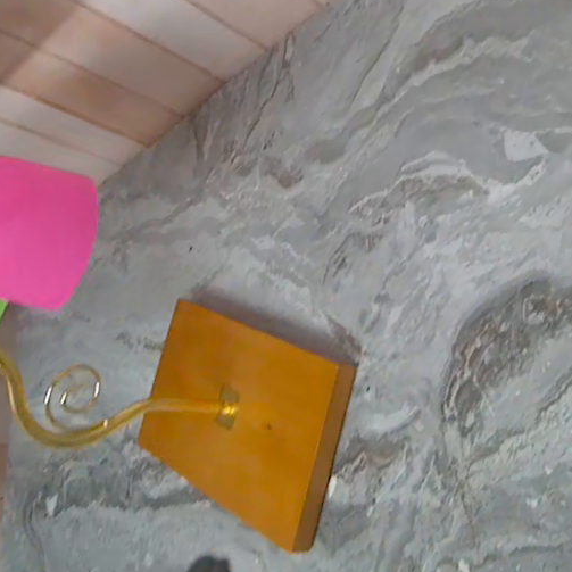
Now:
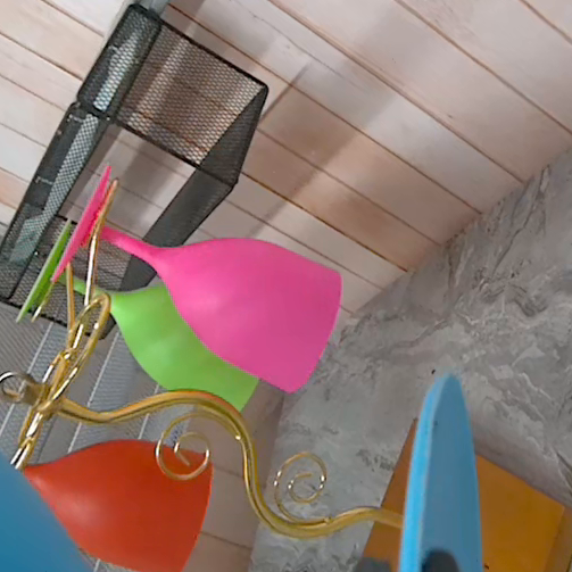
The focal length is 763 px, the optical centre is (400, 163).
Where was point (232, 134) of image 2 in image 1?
out of view
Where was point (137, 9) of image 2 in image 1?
out of view
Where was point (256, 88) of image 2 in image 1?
out of view
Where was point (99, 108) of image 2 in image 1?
out of view
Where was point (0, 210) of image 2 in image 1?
out of view
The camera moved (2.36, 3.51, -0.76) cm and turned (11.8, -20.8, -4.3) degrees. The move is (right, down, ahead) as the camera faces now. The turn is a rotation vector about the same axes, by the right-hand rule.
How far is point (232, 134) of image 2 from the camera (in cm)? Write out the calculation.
In image 1: out of view, so can't triangulate
Depth by eye ~ 65.8 cm
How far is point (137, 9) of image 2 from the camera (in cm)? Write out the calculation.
In image 1: out of view, so can't triangulate
Depth by eye ~ 61.8 cm
